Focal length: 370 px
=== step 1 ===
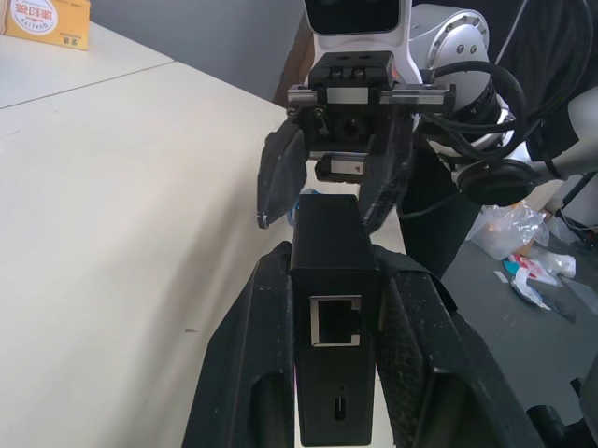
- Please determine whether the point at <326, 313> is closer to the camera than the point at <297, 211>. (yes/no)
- Yes
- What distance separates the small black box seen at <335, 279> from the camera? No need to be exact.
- ~0.07 meters
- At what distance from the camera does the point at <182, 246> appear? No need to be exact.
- ~0.26 meters
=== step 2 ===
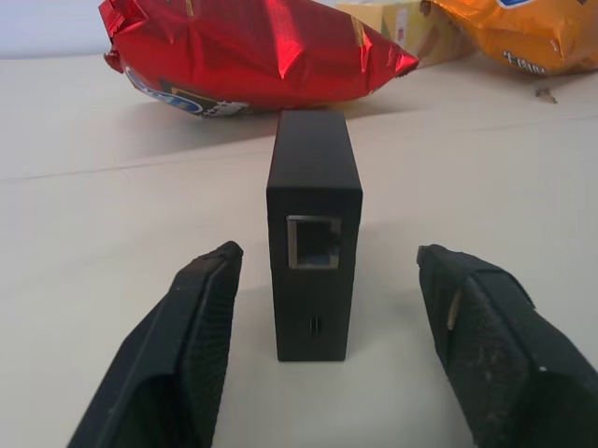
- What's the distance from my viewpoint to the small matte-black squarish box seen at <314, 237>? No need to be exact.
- ~0.08 meters
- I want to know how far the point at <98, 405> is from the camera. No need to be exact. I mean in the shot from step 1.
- ~0.16 meters
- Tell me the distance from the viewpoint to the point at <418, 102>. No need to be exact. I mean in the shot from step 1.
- ~0.16 meters
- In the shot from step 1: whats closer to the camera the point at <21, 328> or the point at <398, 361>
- The point at <398, 361>
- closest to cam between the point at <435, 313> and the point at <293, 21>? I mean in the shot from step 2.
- The point at <435, 313>
